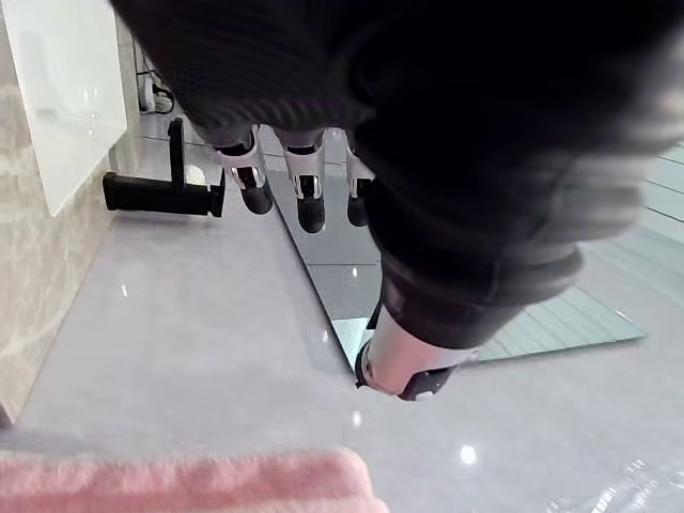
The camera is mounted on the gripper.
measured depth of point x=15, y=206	240 mm
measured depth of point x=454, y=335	92 mm
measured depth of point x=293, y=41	59 mm
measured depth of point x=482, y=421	346 mm
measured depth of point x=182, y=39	61 mm
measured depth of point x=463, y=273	74 mm
